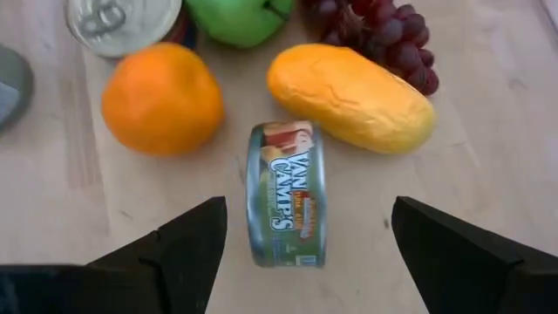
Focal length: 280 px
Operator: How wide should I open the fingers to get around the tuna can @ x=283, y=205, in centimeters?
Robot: About 3.7 centimeters
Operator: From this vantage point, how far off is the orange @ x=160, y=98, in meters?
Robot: About 0.161 meters
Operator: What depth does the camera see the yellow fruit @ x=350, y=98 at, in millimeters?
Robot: About 173 millimeters
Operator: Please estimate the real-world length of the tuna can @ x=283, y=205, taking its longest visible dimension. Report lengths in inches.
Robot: About 2.8 inches
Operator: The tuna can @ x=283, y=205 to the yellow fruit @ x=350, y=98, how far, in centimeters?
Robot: About 8.4 centimeters
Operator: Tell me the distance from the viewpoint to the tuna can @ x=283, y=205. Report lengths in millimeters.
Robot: About 129 millimeters
